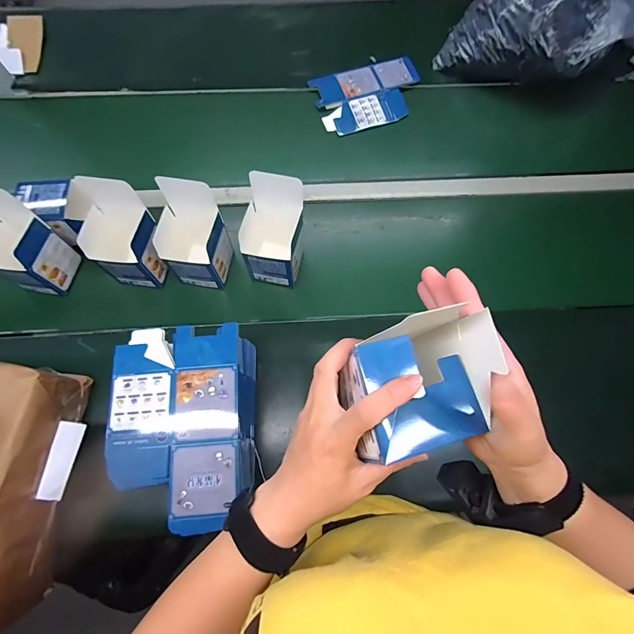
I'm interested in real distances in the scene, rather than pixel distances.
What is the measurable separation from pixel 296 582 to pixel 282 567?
4.6cm

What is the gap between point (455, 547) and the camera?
9.07 inches

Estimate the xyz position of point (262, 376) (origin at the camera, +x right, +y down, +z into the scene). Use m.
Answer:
(-0.090, 0.098, 0.585)

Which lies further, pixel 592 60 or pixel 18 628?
pixel 18 628

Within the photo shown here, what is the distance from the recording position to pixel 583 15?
67.4 centimetres

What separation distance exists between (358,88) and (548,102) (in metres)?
0.463

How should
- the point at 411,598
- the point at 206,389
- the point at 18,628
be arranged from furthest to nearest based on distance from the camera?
the point at 18,628, the point at 206,389, the point at 411,598

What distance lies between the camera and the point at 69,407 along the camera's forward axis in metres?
0.518

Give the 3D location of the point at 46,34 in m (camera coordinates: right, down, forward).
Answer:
(-0.609, -0.635, 0.795)

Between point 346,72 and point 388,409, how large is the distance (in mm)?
804

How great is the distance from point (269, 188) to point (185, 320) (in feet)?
0.950

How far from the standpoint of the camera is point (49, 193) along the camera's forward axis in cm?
59.9

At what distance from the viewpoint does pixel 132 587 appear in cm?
65.9

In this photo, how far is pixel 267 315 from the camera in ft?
2.168

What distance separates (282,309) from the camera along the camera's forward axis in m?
0.665

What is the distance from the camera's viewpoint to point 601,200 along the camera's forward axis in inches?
28.07

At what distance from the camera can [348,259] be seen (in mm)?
701

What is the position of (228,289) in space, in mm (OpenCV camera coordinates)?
(-162, -50, 649)

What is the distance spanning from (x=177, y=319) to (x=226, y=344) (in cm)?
23.9

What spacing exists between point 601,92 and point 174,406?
3.448ft

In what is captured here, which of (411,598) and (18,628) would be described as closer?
(411,598)

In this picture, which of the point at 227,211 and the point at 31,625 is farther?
the point at 31,625

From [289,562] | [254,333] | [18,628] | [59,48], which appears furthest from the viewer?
[18,628]
